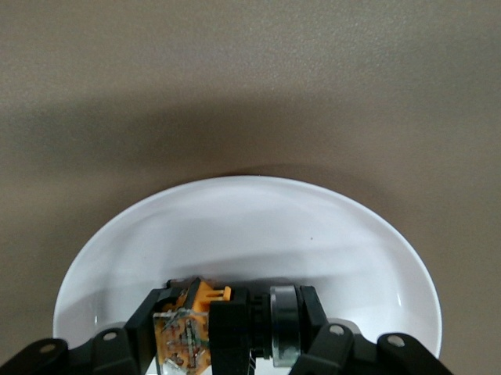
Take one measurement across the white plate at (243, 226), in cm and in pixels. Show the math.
Physical span ≈ 15.3 cm
Edge pixels: (75, 259), (425, 268)
Span in the image = √((425 - 75)² + (268 - 259)²) = 350 px
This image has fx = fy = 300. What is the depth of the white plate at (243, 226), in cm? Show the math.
Depth = focal length · physical span / span in the image = 300 · 15.3 / 350 = 13.1 cm
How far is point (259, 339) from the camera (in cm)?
12.9
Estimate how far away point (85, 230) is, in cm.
14.6
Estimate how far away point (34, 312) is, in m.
0.161
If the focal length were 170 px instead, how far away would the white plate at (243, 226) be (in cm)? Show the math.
Depth = focal length · physical span / span in the image = 170 · 15.3 / 350 = 7.4 cm
